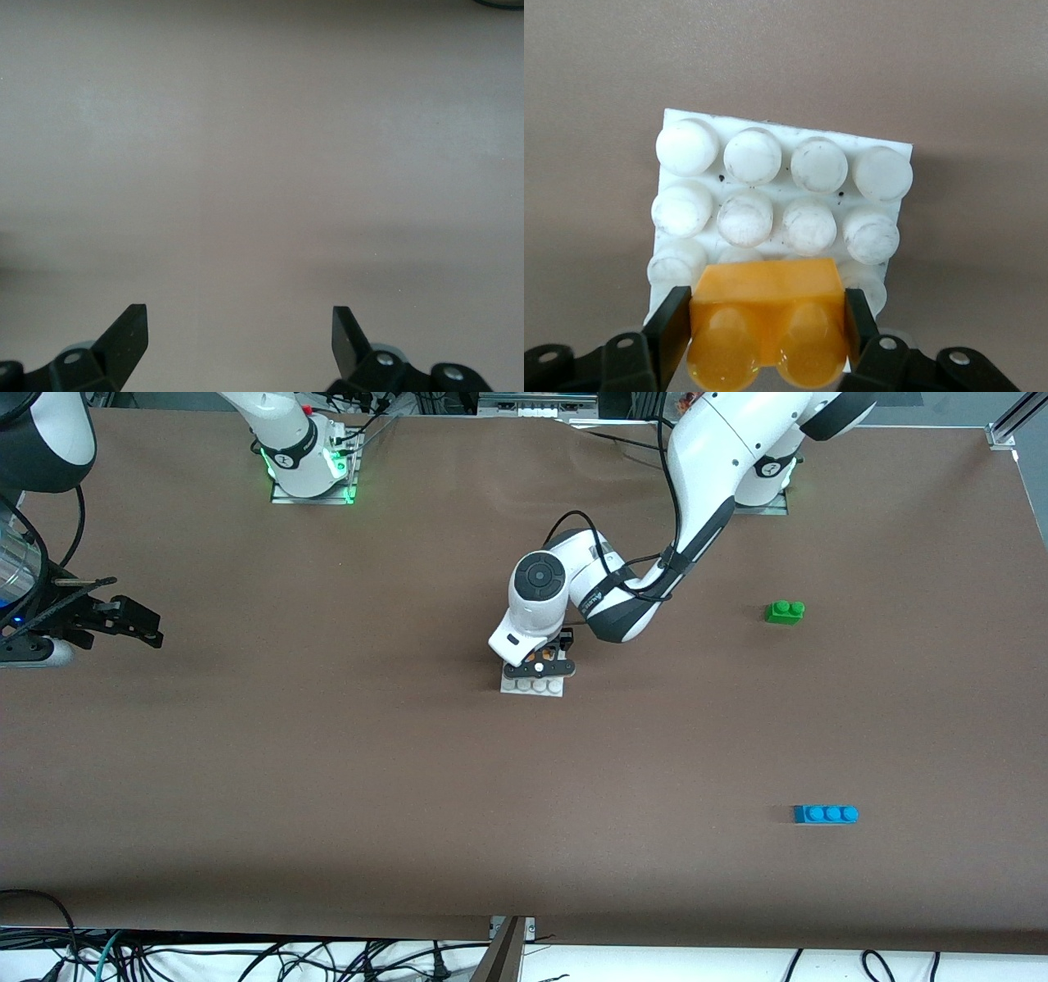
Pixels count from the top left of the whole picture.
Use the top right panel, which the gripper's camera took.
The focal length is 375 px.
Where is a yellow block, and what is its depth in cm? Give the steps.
Position in the image: (767, 319)
Edges: (765, 260), (769, 365)
Span in pixels = √((769 − 765)² + (365 − 260)²) = 105 px
Actual span ≈ 4.3 cm
Depth = focal length × actual span ÷ span in pixels = 375 × 4.3 ÷ 105 = 15.4 cm
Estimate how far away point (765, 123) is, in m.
0.198
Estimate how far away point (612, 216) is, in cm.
20.7
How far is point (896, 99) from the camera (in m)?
0.197
